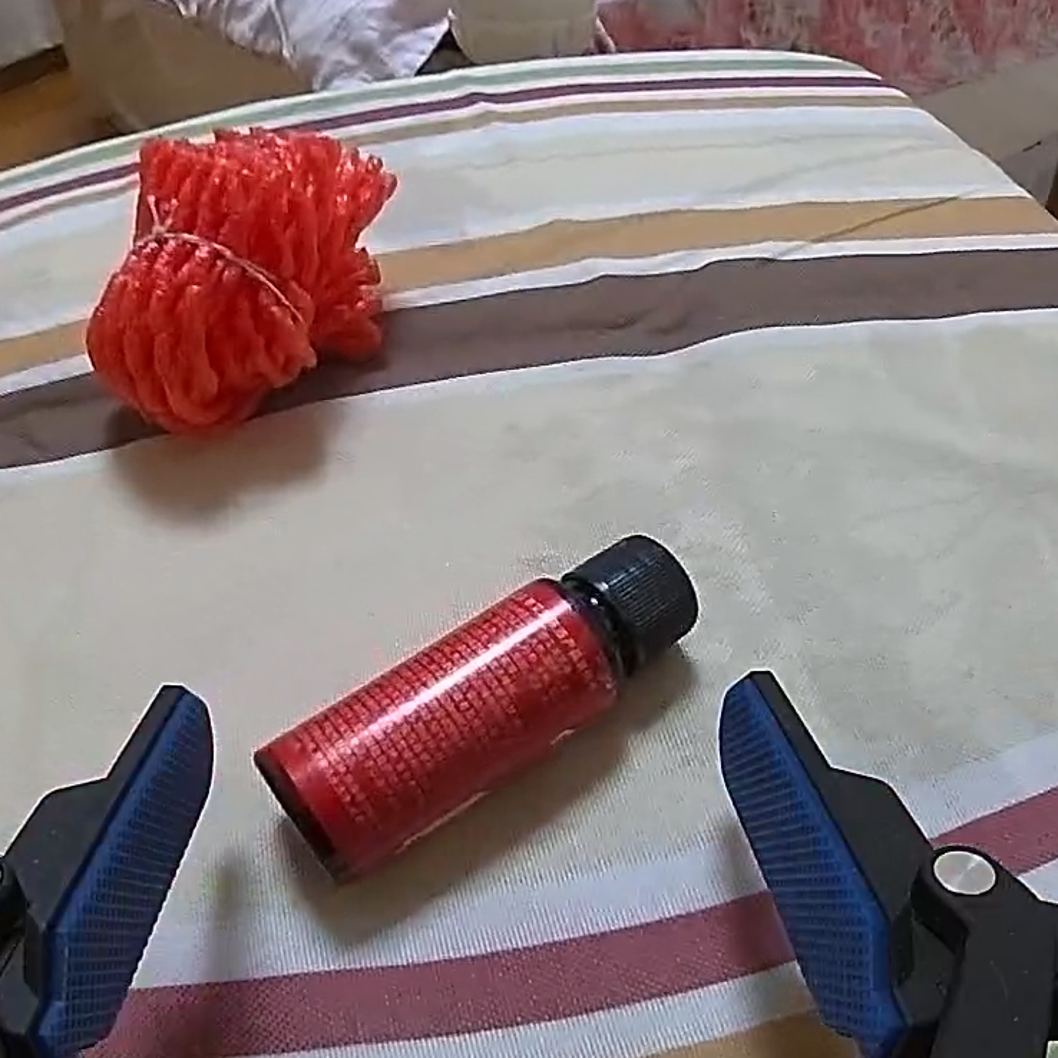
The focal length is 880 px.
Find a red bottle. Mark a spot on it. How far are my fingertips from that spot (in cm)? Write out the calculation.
Where the fingertips would meet: at (462, 706), depth ≈ 13.1 cm
Red bottle: at (475, 707), depth ≈ 11.9 cm
Ahead = object depth - fingertip depth = 11.9 - 13.1 = -1.2 cm
Right of the fingertips ≈ 0.2 cm
Down from the fingertips ≈ -0.3 cm
Distance = sqrt(ahead^2 + right^2 + down^2) = sqrt((-1.2)^2 + 0.2^2 + (-0.3)^2) = 1.3 cm
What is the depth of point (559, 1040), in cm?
10.3
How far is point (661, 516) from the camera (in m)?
0.17
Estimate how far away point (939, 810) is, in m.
0.12
